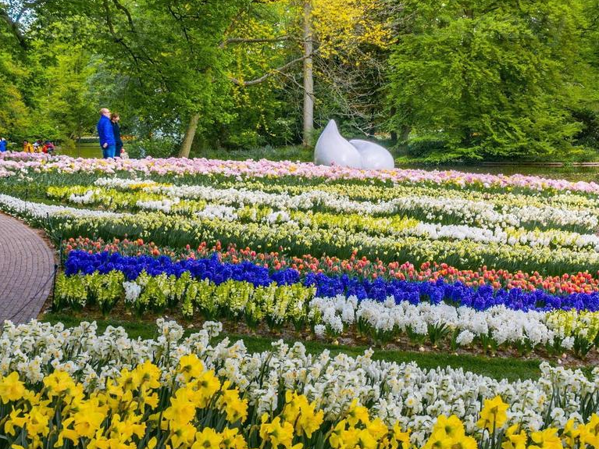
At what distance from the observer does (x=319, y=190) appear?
1216cm

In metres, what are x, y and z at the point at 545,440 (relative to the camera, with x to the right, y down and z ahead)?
(0.77, 0.67, 2.06)

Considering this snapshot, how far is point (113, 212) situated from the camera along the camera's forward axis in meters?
9.61

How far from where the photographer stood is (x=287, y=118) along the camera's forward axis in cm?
2982

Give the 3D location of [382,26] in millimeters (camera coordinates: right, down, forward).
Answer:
(3008, -7132, 24588)

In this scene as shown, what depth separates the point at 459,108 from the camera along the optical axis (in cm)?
2383

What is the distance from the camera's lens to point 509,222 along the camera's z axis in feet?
31.8

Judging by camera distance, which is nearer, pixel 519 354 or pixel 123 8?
pixel 519 354

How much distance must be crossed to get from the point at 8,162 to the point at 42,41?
9.95 feet

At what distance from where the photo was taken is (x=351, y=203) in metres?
10.6

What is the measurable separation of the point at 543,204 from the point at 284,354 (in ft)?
30.9

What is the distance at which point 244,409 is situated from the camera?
2.43m

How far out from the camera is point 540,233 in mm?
8769

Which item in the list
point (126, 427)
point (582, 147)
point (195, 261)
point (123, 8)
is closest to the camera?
point (126, 427)

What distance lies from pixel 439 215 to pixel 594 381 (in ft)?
23.5

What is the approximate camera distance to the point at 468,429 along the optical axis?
2.50 m

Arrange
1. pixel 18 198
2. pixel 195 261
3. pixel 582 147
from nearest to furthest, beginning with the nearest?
pixel 195 261 < pixel 18 198 < pixel 582 147

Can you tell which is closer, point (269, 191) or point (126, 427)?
point (126, 427)

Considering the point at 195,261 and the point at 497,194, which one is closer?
the point at 195,261

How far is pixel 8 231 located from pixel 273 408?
6417mm

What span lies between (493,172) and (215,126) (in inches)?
476

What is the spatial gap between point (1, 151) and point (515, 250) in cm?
1421

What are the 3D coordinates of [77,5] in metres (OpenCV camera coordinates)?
(-4.29, -4.30, 14.23)
